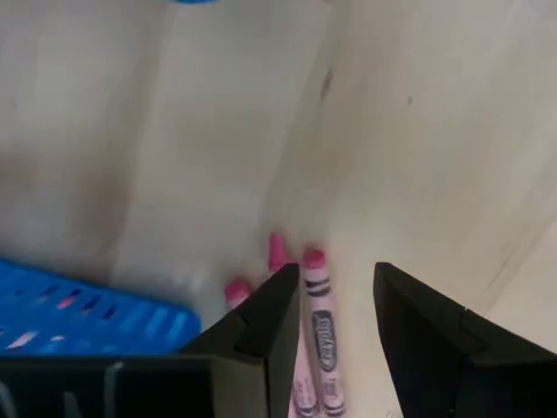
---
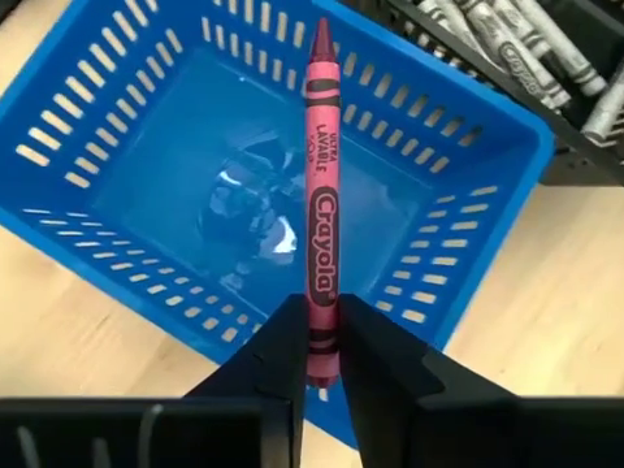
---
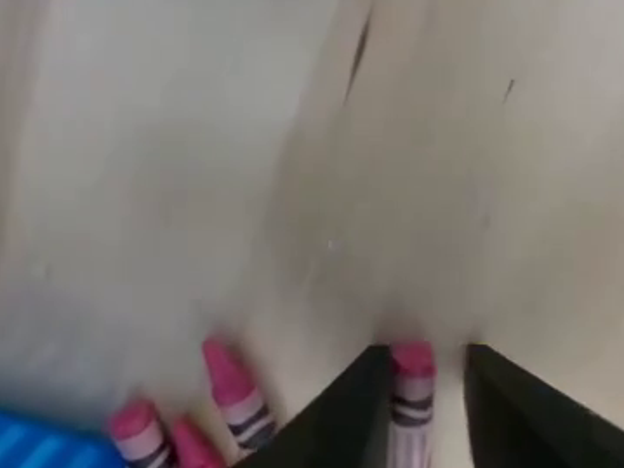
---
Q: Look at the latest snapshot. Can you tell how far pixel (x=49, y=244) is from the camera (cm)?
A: Pixel (x=49, y=244) has a depth from the camera of 10.7 cm.
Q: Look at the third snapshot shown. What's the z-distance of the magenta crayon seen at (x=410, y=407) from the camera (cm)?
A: The z-distance from the camera to the magenta crayon seen at (x=410, y=407) is 10.6 cm.
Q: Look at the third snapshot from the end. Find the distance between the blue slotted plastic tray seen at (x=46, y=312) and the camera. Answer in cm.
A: The estimated depth of the blue slotted plastic tray seen at (x=46, y=312) from the camera is 12.0 cm.
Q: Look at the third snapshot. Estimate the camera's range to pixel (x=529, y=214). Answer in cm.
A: The distance from the camera to pixel (x=529, y=214) comes out to 9.5 cm.
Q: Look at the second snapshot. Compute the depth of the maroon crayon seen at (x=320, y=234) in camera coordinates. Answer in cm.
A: The camera depth at the maroon crayon seen at (x=320, y=234) is 9.9 cm.
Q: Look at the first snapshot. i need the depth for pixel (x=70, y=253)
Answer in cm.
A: The camera is separated from pixel (x=70, y=253) by 13.8 cm.
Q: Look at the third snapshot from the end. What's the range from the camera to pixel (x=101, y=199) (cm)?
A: Pixel (x=101, y=199) is at a depth of 12.9 cm.
